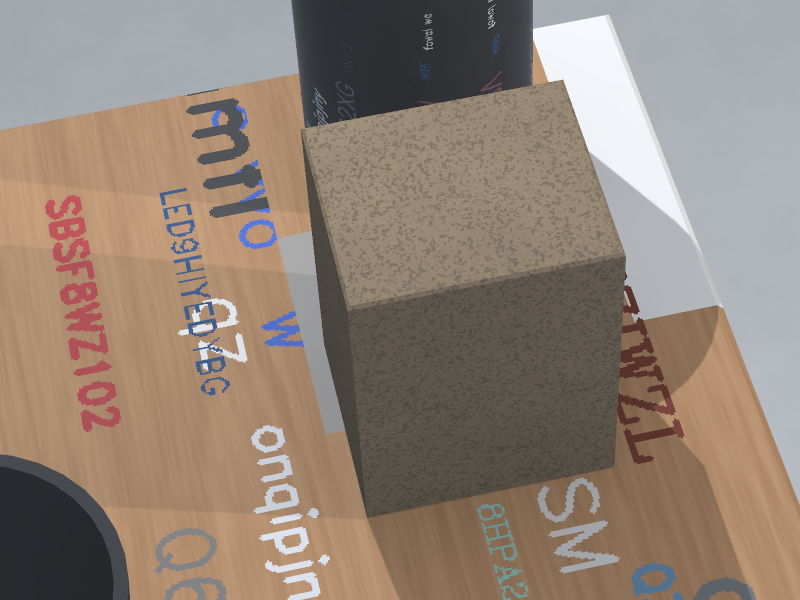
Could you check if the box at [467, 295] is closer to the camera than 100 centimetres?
yes
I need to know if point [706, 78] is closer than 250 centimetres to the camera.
yes
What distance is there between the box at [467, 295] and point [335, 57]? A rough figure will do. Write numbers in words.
eleven centimetres
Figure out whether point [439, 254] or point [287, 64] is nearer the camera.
point [439, 254]
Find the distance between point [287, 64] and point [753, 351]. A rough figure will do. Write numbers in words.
forty-one centimetres
